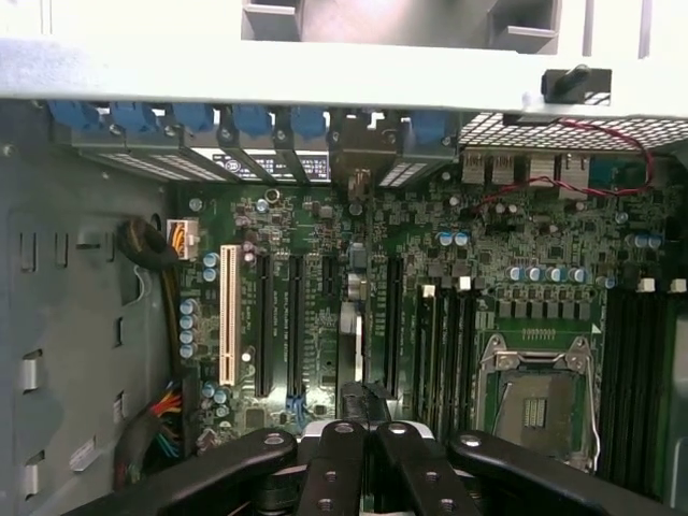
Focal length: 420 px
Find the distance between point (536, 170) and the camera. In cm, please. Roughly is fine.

24 cm

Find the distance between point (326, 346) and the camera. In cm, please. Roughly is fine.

27 cm

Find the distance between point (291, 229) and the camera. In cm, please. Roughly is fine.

27 cm

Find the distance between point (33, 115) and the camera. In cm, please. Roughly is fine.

14 cm

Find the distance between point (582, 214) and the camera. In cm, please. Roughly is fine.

27 cm

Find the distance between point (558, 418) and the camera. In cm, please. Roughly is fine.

27 cm

